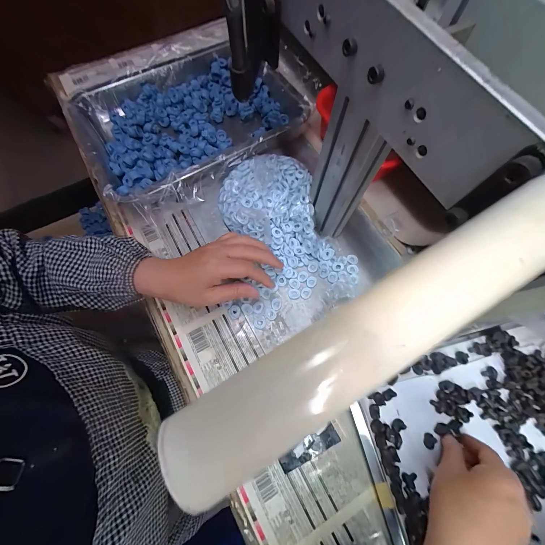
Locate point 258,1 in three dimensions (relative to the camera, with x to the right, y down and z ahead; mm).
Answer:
(-12, -231, 210)

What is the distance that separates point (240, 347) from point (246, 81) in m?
0.329

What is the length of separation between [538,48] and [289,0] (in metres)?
0.177

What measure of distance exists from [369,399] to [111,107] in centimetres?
64.3

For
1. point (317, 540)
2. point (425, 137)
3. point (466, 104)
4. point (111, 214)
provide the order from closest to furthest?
point (466, 104) < point (425, 137) < point (317, 540) < point (111, 214)

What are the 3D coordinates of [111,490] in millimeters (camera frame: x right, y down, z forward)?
(-126, 171, 194)

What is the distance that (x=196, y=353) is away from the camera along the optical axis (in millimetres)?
344

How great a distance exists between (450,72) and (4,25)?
1198 millimetres

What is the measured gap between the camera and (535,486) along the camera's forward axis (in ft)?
0.959

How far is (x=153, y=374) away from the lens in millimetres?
386

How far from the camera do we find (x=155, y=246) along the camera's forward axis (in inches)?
15.59

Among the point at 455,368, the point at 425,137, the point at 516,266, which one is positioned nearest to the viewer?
the point at 516,266

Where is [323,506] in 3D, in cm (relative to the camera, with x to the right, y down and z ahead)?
(6.0, 27.6, 29.2)

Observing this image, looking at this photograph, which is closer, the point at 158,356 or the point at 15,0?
the point at 158,356

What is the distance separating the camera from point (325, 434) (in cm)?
30.7

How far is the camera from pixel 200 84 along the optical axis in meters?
0.487

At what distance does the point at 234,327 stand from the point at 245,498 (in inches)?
7.88

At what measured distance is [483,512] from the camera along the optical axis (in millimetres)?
216

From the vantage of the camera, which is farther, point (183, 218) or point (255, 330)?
point (183, 218)

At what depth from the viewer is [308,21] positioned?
0.622 ft

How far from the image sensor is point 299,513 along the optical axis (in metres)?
0.290

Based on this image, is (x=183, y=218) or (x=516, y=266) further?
(x=183, y=218)

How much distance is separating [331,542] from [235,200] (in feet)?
1.441
